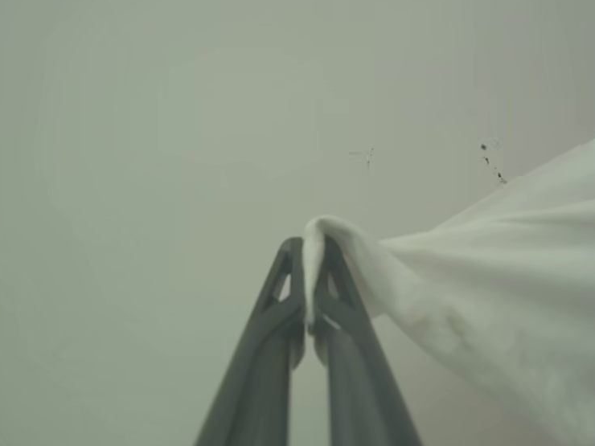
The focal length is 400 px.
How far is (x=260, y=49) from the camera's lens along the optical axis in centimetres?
44.5

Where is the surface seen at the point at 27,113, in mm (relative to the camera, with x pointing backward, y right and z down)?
(-427, -285, -116)

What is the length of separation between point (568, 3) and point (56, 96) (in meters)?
0.604

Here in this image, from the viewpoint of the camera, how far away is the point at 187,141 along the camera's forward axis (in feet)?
1.398

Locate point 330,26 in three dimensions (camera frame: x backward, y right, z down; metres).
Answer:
(-0.449, 0.038, -0.227)

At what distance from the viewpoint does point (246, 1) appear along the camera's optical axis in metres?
0.453

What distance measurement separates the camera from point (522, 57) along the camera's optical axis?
458 mm

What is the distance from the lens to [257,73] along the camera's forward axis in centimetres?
44.1

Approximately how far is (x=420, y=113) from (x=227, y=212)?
10.00 inches

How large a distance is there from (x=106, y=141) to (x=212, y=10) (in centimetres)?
19.0

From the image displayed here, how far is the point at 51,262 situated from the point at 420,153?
1.404ft

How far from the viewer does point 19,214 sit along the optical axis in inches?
16.52

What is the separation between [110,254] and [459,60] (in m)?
0.448

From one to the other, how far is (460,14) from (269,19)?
228 mm

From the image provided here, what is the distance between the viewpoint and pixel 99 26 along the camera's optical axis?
0.440 metres

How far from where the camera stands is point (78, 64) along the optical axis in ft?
1.415

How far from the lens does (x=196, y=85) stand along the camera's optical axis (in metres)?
0.435

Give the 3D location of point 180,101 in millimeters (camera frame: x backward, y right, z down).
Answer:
(-432, -125, -132)
